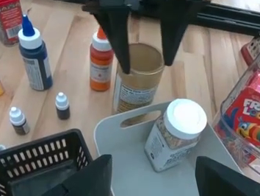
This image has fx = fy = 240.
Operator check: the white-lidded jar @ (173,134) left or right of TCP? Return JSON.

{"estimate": "right"}

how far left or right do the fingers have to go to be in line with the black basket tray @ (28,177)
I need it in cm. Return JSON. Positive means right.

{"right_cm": -14.6}

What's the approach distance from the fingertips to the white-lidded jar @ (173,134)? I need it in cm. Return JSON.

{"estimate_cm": 13.8}

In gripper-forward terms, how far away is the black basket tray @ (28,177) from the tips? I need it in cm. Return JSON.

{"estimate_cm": 15.8}

